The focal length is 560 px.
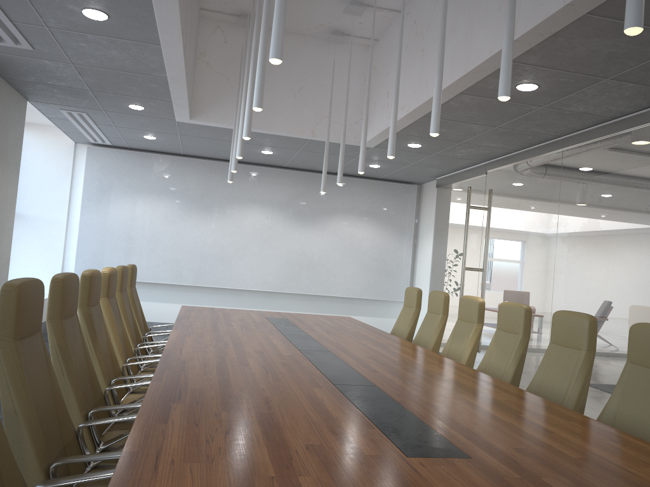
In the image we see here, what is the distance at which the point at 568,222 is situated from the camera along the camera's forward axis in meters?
7.03

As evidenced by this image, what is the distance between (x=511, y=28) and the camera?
324 centimetres

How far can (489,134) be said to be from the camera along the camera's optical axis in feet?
24.5

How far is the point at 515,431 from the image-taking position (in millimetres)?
2597

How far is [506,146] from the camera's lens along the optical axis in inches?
317

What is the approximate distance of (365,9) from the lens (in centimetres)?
717

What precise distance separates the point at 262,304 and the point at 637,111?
24.9 feet

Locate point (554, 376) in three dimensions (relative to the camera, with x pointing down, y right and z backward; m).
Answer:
(0.97, 1.67, -4.09)

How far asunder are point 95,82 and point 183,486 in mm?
6061

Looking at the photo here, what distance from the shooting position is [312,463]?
1947 millimetres

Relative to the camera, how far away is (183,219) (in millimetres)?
10907

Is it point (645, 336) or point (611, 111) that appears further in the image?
point (611, 111)

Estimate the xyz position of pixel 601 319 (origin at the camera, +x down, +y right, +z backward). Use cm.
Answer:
(85, 310, -630)

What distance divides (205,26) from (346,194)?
464cm

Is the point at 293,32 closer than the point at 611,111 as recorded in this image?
No

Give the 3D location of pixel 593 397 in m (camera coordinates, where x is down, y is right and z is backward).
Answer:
(1.73, 3.01, -6.32)

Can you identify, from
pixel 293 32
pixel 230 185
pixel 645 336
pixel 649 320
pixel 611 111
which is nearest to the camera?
pixel 645 336

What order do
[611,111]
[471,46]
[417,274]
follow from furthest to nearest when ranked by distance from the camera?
[417,274] > [611,111] > [471,46]

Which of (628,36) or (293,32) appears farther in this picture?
(293,32)

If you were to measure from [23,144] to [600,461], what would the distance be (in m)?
11.0

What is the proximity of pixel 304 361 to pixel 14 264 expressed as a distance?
28.0 ft

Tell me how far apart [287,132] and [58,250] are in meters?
5.29

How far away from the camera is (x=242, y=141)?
232 inches
